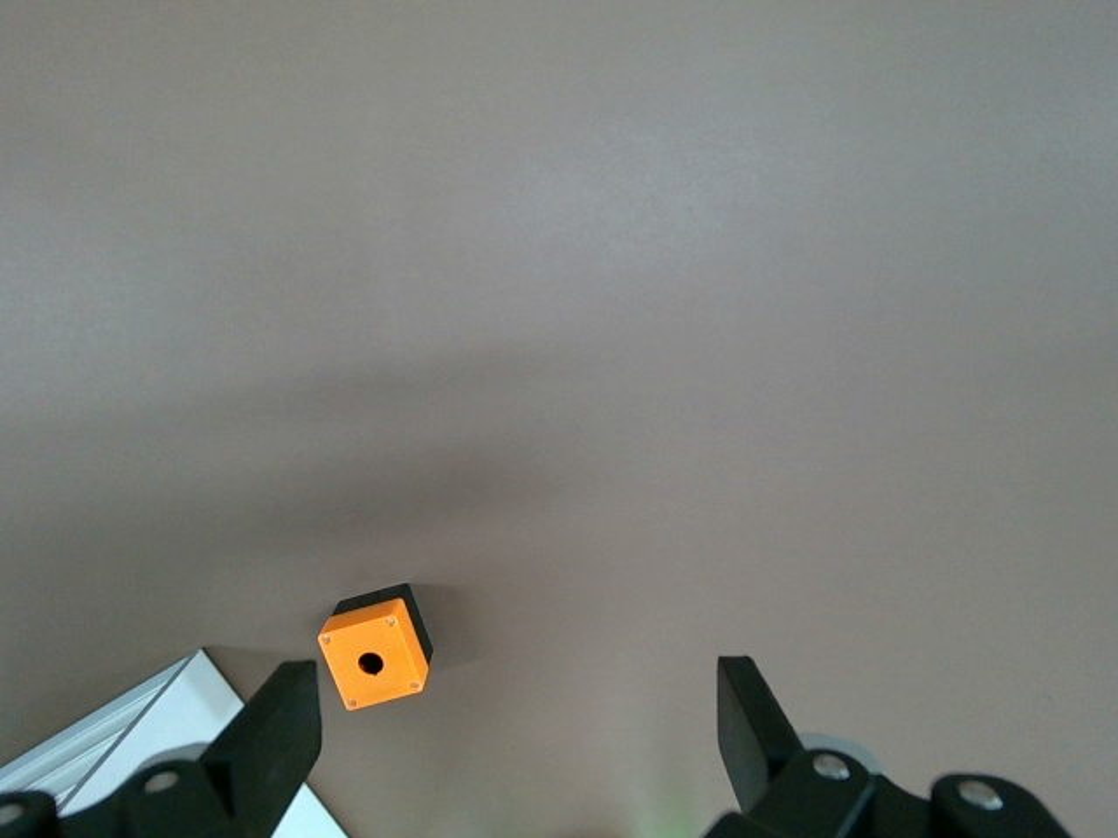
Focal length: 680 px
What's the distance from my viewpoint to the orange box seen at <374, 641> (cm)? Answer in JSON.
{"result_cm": 58}
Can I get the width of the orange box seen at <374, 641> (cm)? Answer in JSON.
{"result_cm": 9}
